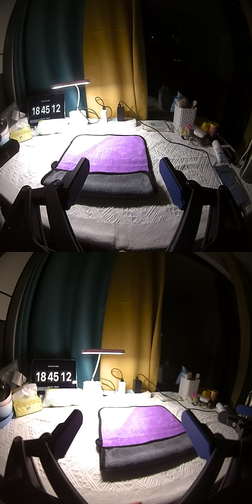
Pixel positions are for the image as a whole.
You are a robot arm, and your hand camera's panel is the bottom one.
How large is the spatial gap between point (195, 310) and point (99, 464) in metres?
0.997

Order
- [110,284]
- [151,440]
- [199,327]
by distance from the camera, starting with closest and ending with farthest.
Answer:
[151,440] → [110,284] → [199,327]

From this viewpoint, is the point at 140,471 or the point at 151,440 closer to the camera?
the point at 140,471

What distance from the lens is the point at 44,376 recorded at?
0.476 m

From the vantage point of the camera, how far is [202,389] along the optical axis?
26.67 inches

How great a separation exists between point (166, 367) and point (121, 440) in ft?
1.709

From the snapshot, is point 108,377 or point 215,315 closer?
point 108,377

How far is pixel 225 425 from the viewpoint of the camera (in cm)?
33.1

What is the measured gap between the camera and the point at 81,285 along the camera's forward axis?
1.411 feet

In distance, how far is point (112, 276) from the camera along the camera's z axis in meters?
0.455

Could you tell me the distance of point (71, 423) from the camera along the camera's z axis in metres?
0.083

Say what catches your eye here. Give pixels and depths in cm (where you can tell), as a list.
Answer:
- tissue box (26, 401)
- clock screen (54, 376): 50.3 cm
- lit desk lamp (102, 352): 38.7 cm
- white textured tablecloth (35, 430): 25.4 cm
- towel (141, 426): 37.0 cm

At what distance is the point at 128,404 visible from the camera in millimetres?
533

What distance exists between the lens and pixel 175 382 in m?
0.718

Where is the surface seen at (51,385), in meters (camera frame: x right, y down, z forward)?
(-0.355, 0.037, 0.487)

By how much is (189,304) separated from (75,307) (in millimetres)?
740

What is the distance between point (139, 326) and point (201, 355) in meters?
0.535

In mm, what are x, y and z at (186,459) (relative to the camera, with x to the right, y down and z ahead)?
(154, 211, 225)
